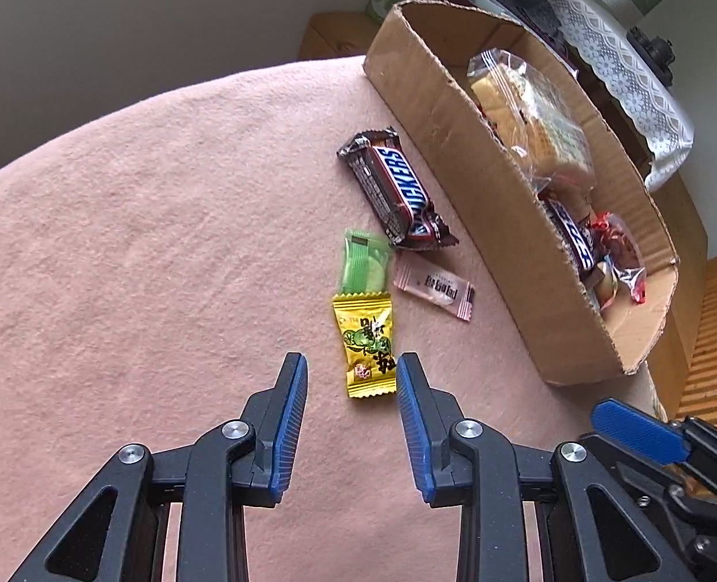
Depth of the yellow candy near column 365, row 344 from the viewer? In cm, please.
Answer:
15.8cm
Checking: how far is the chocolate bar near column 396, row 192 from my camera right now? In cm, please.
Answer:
17.3cm
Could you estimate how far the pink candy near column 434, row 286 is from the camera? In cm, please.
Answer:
18.5cm
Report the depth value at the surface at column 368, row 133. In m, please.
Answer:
0.190m
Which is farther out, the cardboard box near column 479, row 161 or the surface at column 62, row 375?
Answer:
the cardboard box near column 479, row 161
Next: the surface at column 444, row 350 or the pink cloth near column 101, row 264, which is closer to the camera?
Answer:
the pink cloth near column 101, row 264
